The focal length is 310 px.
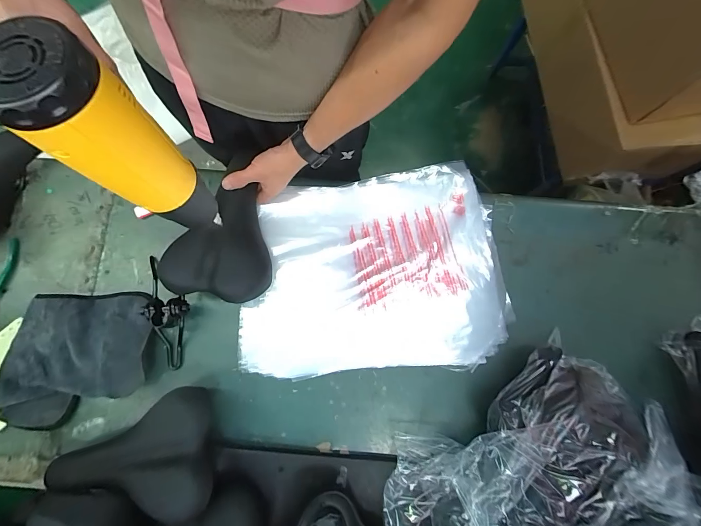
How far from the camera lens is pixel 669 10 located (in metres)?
0.619

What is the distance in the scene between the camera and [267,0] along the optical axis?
10.19 inches

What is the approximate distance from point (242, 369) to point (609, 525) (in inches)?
19.64

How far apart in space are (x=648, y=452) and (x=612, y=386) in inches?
2.97

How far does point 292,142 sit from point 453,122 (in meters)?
1.164

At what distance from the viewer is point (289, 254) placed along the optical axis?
54.0 centimetres

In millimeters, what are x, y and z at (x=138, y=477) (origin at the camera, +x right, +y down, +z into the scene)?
(-262, 265, 382)

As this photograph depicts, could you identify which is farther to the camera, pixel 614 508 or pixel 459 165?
pixel 459 165

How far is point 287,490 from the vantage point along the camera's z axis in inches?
18.15

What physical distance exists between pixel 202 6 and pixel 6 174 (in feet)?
1.619

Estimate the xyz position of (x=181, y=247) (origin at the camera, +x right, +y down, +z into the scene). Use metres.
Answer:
(-0.250, -0.023, 0.458)

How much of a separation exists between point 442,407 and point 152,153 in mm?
510

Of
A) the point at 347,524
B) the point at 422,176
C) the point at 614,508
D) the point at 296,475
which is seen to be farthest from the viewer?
the point at 422,176

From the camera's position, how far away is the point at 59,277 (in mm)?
524

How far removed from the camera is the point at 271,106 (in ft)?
1.378

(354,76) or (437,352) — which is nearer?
(354,76)

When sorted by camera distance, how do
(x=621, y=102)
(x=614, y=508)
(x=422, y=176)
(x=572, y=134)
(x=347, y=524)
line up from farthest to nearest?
(x=572, y=134) → (x=621, y=102) → (x=422, y=176) → (x=347, y=524) → (x=614, y=508)

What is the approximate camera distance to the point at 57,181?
0.556 m

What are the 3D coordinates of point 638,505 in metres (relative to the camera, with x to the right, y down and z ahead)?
(0.307, 0.259, 0.330)

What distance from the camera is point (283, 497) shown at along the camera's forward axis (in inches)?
18.01

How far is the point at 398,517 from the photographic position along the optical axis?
1.455ft

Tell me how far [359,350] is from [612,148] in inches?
29.96

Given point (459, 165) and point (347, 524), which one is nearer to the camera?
point (347, 524)
